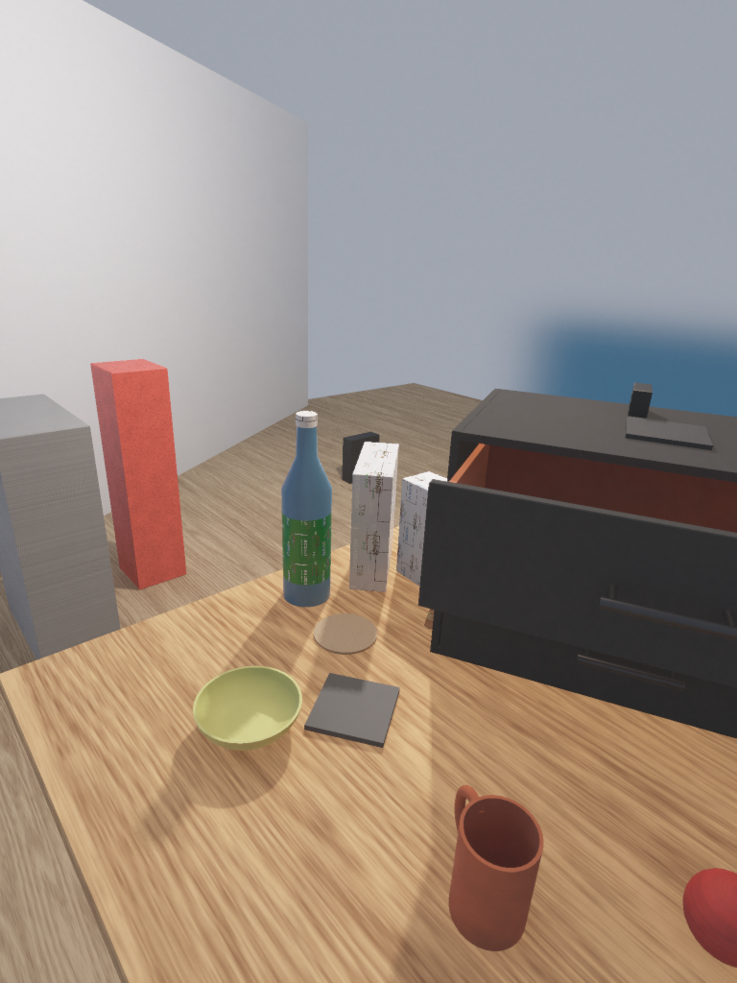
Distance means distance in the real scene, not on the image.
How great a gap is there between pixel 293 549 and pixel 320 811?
1.243 ft

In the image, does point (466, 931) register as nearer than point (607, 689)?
Yes

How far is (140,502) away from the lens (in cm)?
248.7

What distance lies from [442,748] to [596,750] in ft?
0.581

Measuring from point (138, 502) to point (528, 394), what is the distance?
6.657 ft

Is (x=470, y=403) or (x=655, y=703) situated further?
(x=470, y=403)

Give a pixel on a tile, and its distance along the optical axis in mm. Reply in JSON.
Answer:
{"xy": [353, 709], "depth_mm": 689}

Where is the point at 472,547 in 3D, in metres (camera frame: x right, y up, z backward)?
(0.103, -0.055, -0.564)

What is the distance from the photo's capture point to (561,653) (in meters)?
0.715

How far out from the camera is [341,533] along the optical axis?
3.235 meters

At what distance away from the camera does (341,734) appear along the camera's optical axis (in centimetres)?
65.5

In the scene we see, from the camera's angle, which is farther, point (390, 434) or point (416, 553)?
point (390, 434)

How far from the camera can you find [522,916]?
0.453m

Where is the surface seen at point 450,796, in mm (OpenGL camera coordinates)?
(85, -315, -592)

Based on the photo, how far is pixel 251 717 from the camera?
67.5 cm

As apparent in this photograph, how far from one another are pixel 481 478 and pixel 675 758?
400mm

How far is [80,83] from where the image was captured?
107.15 inches

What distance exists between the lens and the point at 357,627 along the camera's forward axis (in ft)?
2.780

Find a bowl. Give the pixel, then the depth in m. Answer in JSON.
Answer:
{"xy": [248, 707], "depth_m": 0.689}
